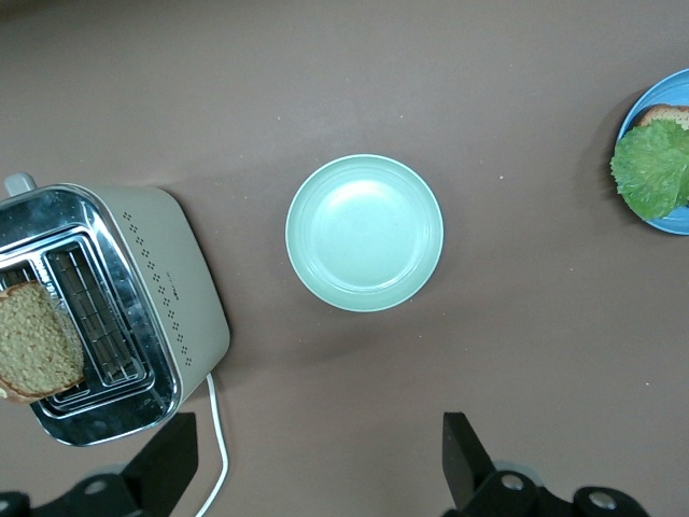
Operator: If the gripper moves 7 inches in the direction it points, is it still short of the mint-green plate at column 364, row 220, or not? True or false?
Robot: True.
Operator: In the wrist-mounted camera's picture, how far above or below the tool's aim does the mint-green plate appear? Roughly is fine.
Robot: Up: 3 inches.
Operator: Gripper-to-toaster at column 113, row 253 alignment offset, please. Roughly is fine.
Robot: Left: 8 inches and up: 2 inches.
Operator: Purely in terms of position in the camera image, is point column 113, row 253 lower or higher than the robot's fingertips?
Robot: Higher.
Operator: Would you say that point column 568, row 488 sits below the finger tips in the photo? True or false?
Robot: True.
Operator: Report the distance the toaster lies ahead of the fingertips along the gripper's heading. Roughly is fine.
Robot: 9 inches.
